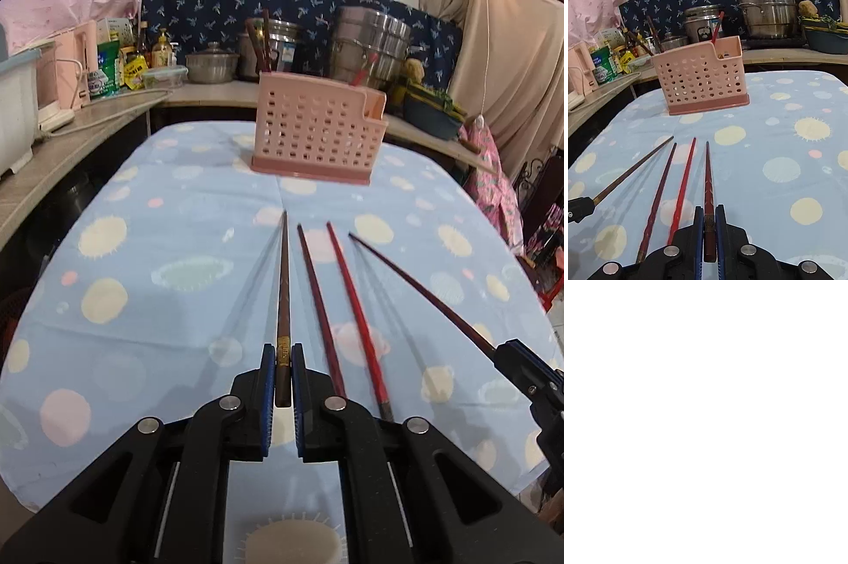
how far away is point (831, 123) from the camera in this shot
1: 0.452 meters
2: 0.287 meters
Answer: 2
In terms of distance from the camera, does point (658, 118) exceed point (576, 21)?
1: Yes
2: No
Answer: 2
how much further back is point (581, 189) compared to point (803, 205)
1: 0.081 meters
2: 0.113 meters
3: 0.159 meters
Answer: 2
